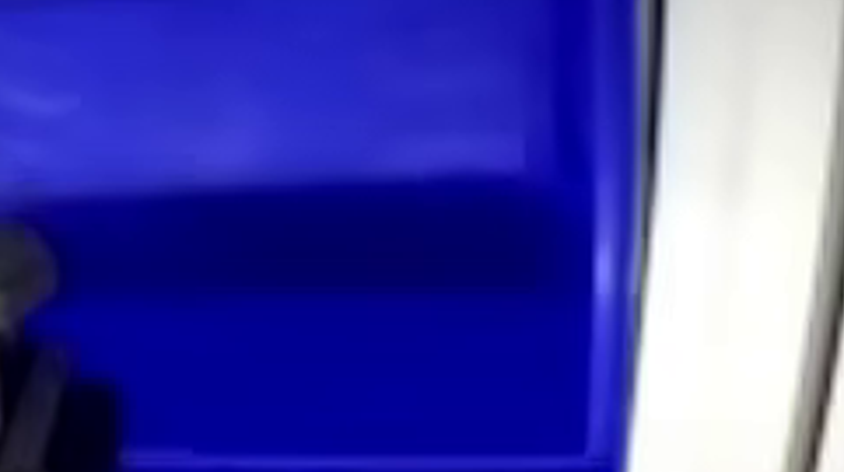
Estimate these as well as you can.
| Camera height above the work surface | 27.6 cm |
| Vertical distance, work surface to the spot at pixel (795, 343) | 0.0 cm |
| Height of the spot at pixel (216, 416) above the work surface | 5.0 cm |
